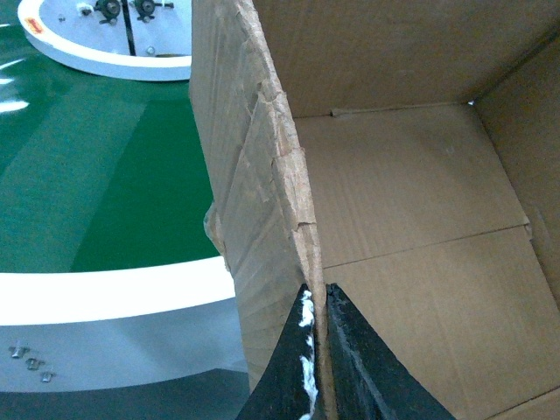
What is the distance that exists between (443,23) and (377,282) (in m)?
0.210

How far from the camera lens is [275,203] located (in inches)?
4.39

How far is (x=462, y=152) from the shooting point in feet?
1.204

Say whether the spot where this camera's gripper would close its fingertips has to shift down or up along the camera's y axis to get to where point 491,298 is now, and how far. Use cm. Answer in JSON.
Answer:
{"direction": "down", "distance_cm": 4.8}

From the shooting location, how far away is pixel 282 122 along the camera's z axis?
0.108 metres

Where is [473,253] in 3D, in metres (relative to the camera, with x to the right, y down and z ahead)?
(0.169, 0.032, 0.322)

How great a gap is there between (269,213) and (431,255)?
235 millimetres

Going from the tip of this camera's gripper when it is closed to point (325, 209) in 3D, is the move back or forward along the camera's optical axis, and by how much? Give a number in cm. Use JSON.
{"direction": "forward", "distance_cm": 20.6}

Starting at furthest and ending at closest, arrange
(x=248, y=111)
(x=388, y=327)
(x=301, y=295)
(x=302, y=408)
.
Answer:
(x=388, y=327)
(x=248, y=111)
(x=301, y=295)
(x=302, y=408)

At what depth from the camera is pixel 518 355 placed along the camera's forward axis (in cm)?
29.8

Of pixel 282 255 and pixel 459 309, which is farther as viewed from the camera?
pixel 459 309

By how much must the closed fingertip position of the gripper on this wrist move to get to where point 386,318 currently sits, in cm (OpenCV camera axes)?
(6.9, 5.7, 18.1)

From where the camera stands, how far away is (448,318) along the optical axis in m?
0.293

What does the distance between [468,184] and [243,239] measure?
0.281 meters

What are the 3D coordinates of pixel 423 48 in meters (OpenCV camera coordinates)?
(0.112, -0.141, 0.293)

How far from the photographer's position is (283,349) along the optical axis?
0.242 feet

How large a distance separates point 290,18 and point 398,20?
0.084 m

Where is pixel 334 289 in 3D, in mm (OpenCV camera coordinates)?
(12, 18, 91)

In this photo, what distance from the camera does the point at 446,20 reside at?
0.887 feet

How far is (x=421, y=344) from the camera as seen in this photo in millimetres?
281

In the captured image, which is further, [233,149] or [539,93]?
[539,93]

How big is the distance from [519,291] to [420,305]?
0.104 m

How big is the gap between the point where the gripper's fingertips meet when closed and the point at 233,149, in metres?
0.084

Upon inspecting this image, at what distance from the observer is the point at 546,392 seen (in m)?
0.291

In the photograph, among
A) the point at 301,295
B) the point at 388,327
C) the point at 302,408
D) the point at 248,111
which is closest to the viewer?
the point at 302,408

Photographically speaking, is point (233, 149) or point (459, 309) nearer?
point (233, 149)

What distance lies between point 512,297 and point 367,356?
0.308 m
